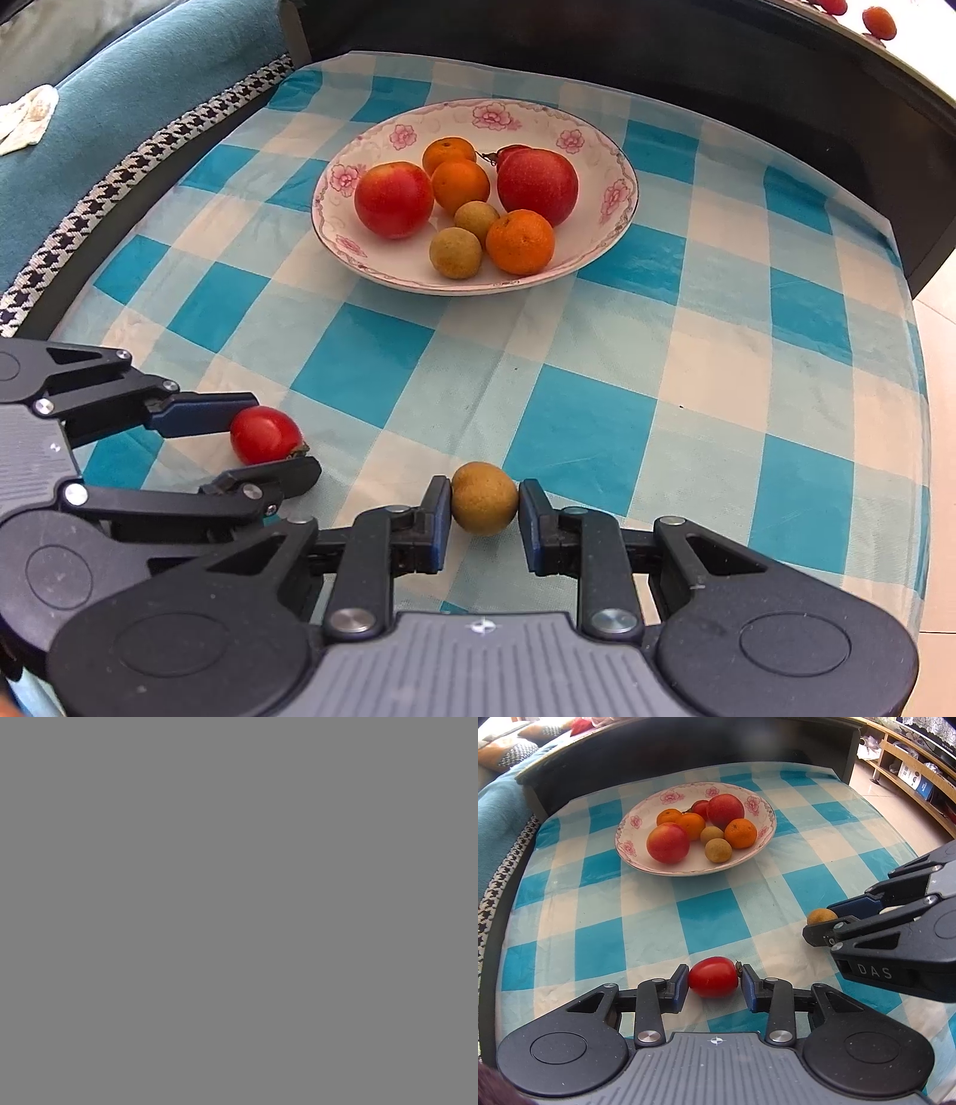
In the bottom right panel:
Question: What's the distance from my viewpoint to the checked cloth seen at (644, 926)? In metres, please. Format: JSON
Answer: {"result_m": 0.203}

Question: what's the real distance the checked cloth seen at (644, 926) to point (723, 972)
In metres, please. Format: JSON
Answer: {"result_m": 0.099}

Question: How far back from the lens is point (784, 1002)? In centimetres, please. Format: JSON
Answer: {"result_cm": 8.4}

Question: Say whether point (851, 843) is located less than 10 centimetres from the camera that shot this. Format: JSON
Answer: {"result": false}

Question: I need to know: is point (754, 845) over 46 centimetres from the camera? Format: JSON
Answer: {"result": false}

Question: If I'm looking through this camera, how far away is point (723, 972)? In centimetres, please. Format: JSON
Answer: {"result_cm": 14.1}

